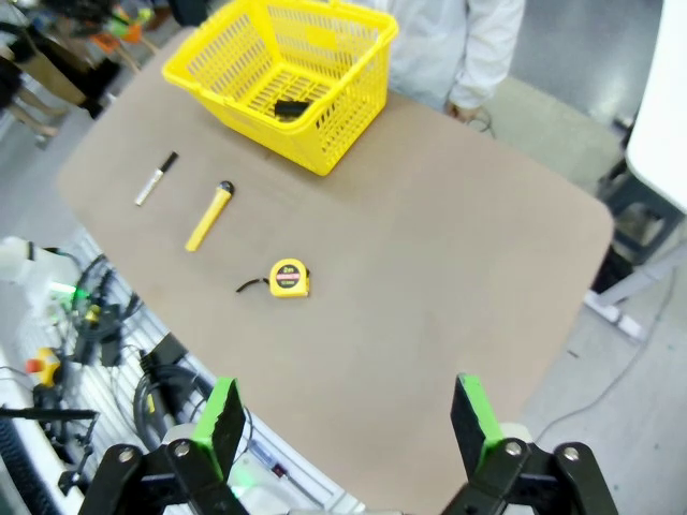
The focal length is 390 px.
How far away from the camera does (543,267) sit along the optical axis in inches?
21.11

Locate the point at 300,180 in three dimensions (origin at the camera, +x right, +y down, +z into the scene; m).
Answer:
(-0.075, -0.149, 0.667)

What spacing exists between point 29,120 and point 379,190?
10.635 ft

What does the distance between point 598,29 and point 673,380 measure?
2.05 m

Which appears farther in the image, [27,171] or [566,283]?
[27,171]

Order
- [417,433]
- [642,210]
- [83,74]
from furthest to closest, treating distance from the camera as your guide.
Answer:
[83,74] → [642,210] → [417,433]

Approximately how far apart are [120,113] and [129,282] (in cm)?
51.1

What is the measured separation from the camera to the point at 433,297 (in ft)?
1.83

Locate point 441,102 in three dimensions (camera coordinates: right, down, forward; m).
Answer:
(0.228, -0.381, 0.838)

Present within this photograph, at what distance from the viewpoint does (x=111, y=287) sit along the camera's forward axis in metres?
0.87

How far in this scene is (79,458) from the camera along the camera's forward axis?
2.436 feet

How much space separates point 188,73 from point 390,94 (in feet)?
1.25

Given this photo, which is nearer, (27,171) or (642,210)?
(642,210)

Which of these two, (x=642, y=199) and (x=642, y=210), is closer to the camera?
(x=642, y=199)

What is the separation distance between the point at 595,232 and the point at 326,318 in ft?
1.47

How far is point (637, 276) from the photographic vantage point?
3.083ft

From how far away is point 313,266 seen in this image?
2.004 feet

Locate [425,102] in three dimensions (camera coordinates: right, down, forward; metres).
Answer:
(0.188, -0.376, 0.832)

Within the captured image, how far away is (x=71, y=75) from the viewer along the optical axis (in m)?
1.91

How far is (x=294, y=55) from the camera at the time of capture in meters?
0.71

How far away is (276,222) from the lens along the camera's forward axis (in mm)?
650

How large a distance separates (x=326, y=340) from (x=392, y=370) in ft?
0.35

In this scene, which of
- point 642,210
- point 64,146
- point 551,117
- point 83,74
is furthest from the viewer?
point 64,146
